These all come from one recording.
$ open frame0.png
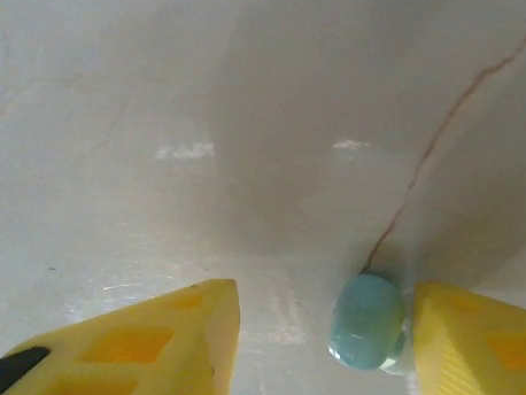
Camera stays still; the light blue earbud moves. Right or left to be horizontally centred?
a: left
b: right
a
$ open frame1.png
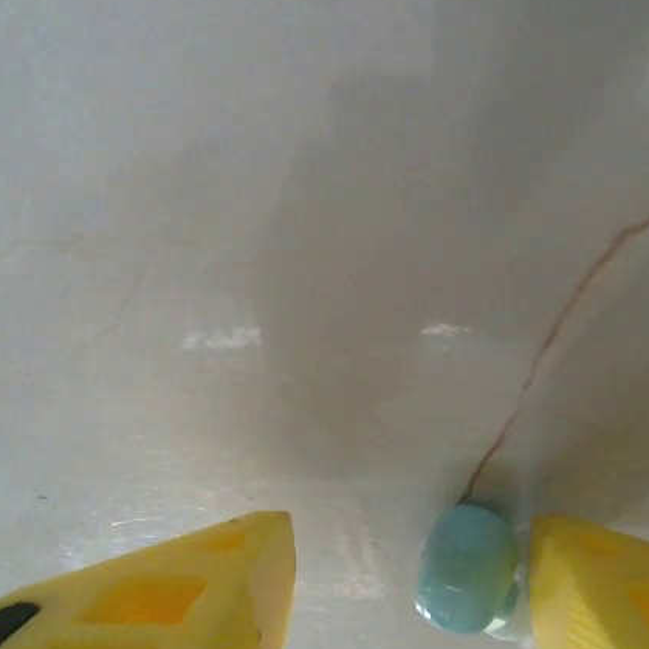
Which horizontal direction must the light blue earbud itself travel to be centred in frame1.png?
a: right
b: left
b
